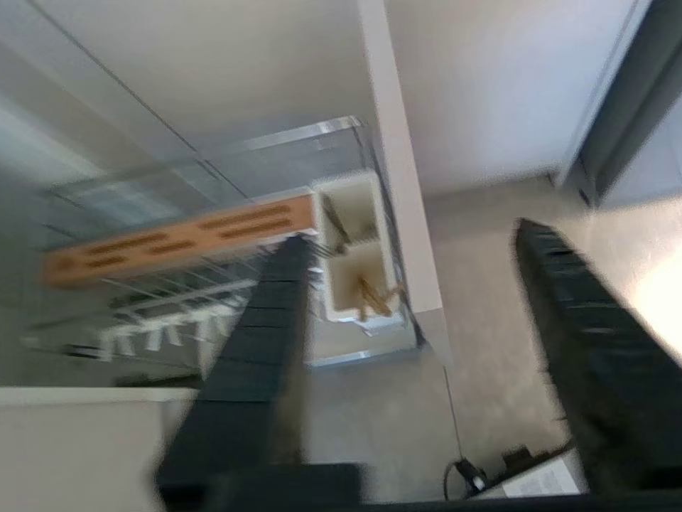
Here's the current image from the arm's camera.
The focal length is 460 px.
[request] I'm trying to tell which is farther from the camera, the white utensil cup @ (356, 263) or the pulled-out dish rack @ (210, 298).
[reply] The pulled-out dish rack.
[request] Report the depth value at the slotted wooden strip @ (181, 238).
[reply] About 22 in.
[request] Along the viewing direction, how far away is point (28, 122)?
[reply] About 21 in.
[request] Can you tell me which is farther away, point (555, 207) or point (35, 236)?
[reply] Point (555, 207).
[request] I'd like the distance from the camera to point (145, 445).
[reply] About 23 in.
[request] How far apart, point to point, are the slotted wooden strip @ (181, 238) and the pulled-out dish rack @ (210, 298)?
[reply] About 4 in.
[request] Is point (436, 235) nearer to the point the photo was taken from than point (176, 168)?
[reply] No.
[request] How far does the camera sit from point (82, 249)?
[reply] About 23 in.
